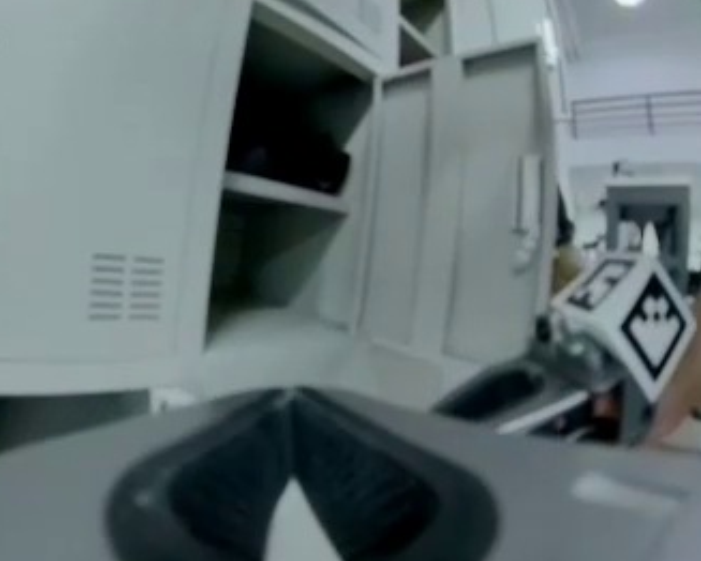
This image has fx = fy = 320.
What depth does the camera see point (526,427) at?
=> Approximately 7.2 inches
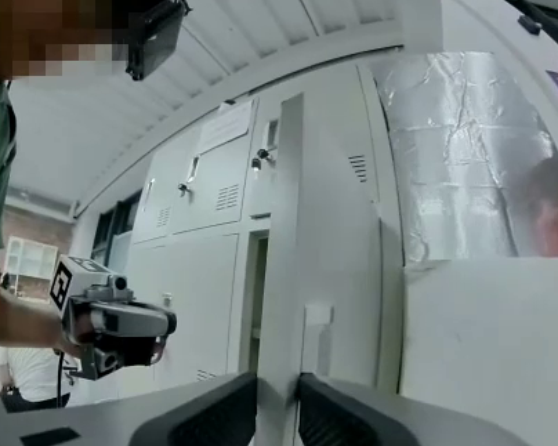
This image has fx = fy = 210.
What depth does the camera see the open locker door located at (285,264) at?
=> Approximately 4.2 inches
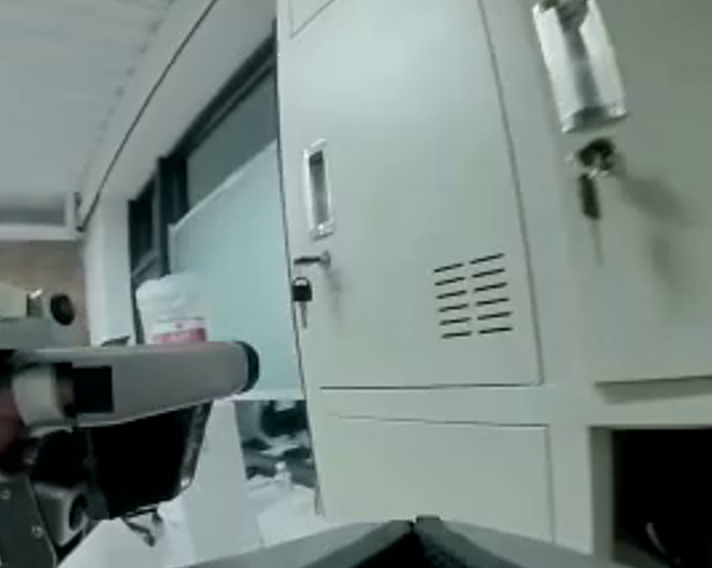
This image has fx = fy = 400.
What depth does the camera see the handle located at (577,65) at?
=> Approximately 9.2 inches
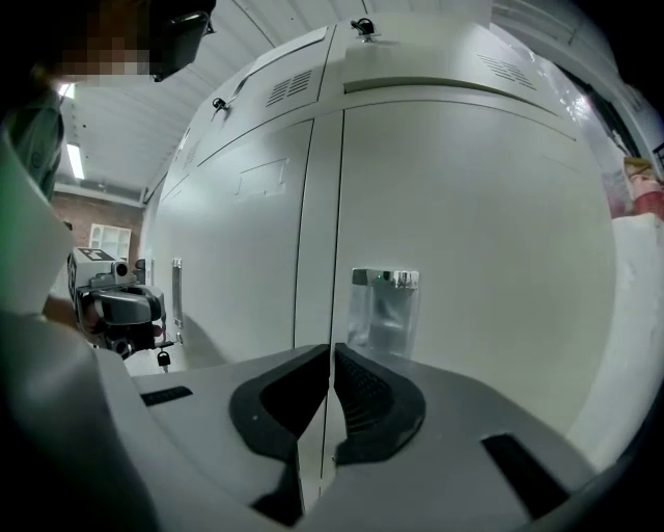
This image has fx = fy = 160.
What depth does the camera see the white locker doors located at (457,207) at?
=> Approximately 2.9 inches
